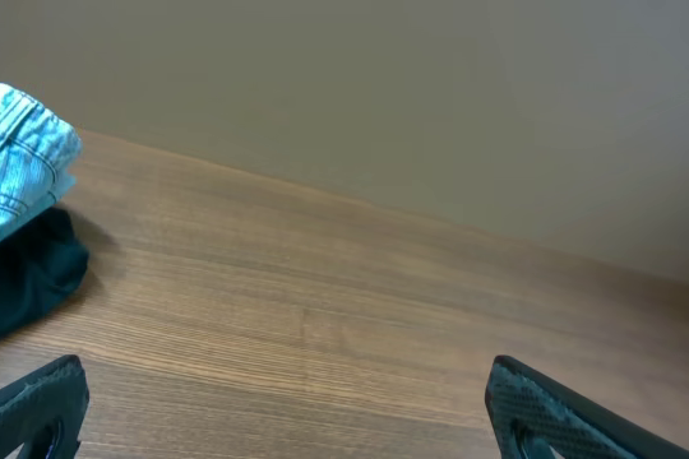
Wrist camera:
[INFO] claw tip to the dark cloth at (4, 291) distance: 261 mm
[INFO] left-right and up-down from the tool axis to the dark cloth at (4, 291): 190 mm left / 84 mm down
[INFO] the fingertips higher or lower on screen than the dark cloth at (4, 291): lower
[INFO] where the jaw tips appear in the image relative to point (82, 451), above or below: above
